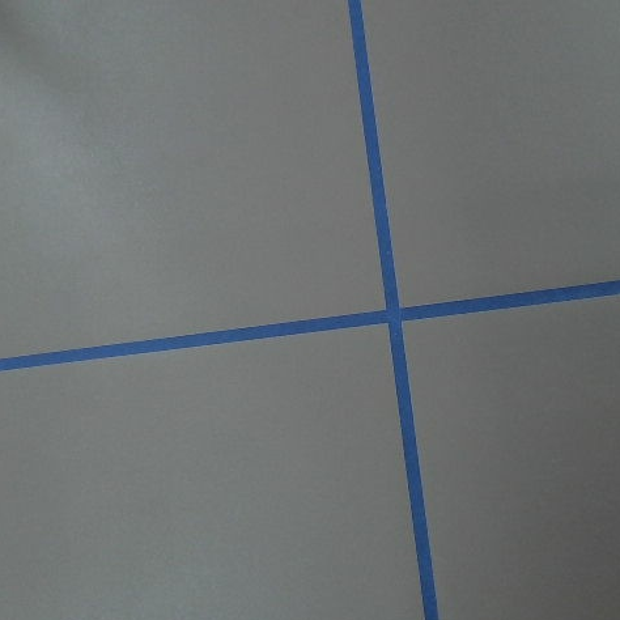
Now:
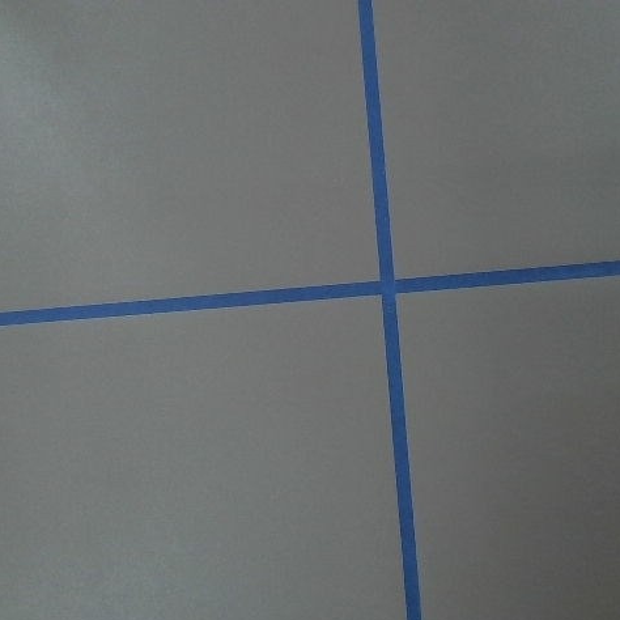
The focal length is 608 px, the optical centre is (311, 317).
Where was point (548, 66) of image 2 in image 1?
[535, 102]
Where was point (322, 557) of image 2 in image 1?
[343, 575]
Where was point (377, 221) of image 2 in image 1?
[381, 254]
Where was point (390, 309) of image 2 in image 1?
[397, 336]
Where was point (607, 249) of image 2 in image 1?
[601, 270]
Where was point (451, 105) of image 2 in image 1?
[445, 143]
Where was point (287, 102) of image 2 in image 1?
[293, 149]
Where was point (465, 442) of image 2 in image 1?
[474, 461]
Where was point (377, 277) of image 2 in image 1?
[383, 307]
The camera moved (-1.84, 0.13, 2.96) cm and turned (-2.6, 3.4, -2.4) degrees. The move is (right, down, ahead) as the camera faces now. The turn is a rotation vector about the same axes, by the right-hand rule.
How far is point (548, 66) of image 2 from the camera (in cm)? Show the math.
In image 1: (535, 102)
Lens distortion: small
Without the rotation = (535, 102) rotated by (2.6, -3.4, 2.4) degrees = (507, 84)
Disparity in x = 507 − 548 = -41 px
Pixels from centre = 507 − 311 = 196 px
Depth = (focal length × move right − pixels from centre × move ahead) ÷ disparity = (608 × (-1.84) − 196 × 2.96) ÷ (-41) = (-1118.72 − 580.16) ÷ (-41) = -1698.88 ÷ (-41) = 41.4 cm
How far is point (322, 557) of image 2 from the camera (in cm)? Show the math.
In image 1: (343, 575)
Lens distortion: small
Without the rotation = (343, 575) rotated by (2.6, -3.4, 2.4) degrees = (297, 543)
Disparity in x = 297 − 322 = -25 px
Pixels from centre = 297 − 311 = -14 px
Depth = (focal length × move right − pixels from centre × move ahead) ÷ disparity = (608 × (-1.84) − (-14) × 2.96) ÷ (-25) = (-1118.72 − (-41.44)) ÷ (-25) = -1077.28 ÷ (-25) = 43.1 cm
